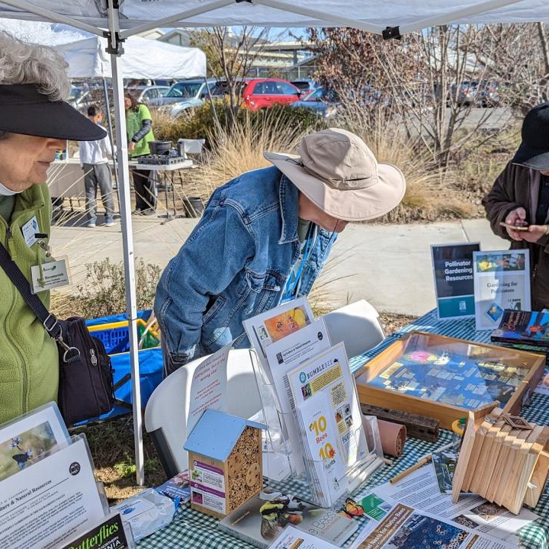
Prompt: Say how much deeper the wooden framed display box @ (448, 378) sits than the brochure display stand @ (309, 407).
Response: roughly 1.4 feet

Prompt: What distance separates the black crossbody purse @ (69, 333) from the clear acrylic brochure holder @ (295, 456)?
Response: roughly 1.5 feet

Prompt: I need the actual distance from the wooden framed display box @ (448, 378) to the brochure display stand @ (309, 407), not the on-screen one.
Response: roughly 1.7 feet

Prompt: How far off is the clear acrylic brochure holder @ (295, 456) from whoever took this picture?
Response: roughly 4.0 feet

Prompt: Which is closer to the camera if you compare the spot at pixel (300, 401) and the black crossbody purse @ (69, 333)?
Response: the spot at pixel (300, 401)

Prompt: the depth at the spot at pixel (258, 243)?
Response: roughly 5.1 feet

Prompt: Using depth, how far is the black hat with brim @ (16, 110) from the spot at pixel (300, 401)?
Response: roughly 2.1 feet

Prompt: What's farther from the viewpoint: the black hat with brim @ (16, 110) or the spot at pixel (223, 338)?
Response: the spot at pixel (223, 338)

